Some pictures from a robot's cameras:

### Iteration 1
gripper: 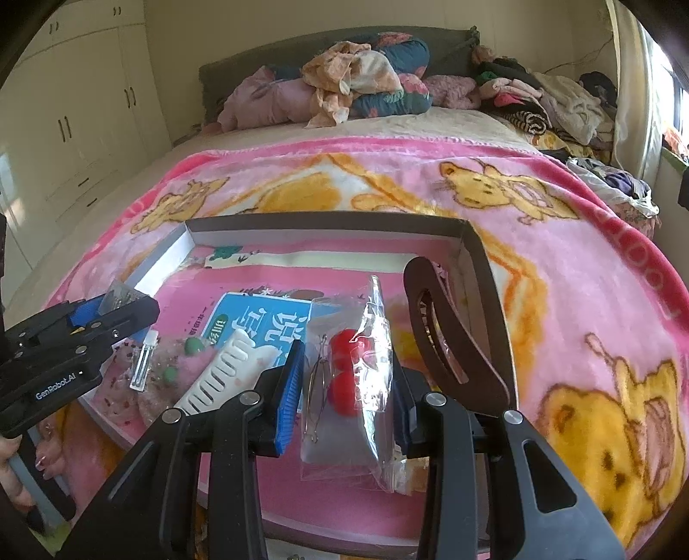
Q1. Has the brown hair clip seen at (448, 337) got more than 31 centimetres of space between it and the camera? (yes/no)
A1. no

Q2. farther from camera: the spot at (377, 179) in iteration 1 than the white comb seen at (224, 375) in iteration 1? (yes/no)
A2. yes


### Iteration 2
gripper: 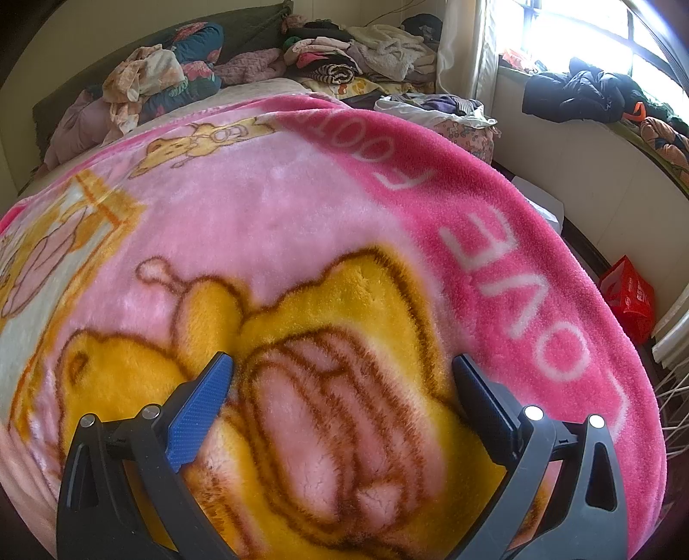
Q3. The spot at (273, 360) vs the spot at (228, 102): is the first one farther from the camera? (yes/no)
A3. no

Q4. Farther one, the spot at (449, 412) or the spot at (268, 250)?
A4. The spot at (268, 250) is the farther one.

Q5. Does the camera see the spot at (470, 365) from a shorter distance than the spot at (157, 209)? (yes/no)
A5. yes

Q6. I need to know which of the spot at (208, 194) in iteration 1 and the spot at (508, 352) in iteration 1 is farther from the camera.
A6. The spot at (208, 194) in iteration 1 is the more distant one.

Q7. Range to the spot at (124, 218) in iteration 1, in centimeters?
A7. Depth: 43.0 centimetres.

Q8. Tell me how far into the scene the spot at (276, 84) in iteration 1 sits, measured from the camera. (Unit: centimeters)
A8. It's 93.9 centimetres away.

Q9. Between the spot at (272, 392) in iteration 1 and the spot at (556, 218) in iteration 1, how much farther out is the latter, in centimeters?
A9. Looks like 17.3 centimetres.

